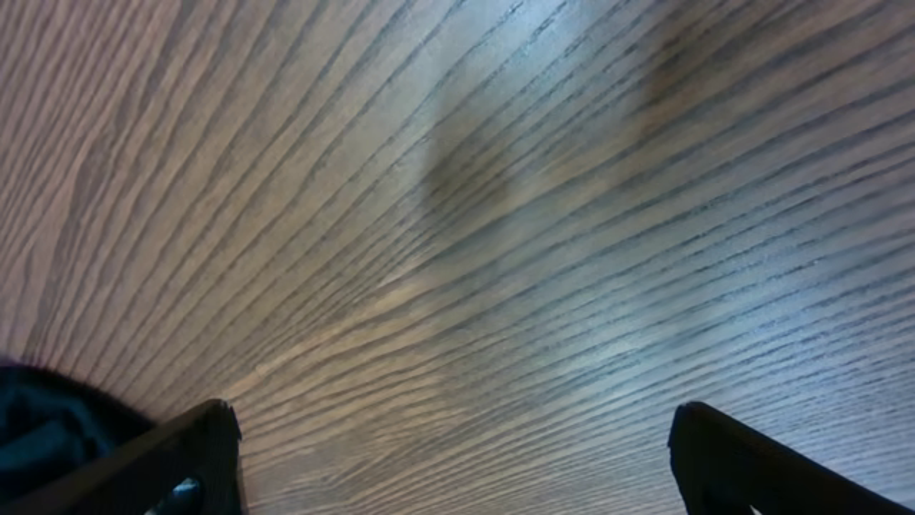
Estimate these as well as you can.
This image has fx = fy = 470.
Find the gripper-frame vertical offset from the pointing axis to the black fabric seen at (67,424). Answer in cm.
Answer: 15.9 centimeters down.
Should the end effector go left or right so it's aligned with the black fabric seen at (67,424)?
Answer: Left.
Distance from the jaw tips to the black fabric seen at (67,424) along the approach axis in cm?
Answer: 15.9 centimeters.
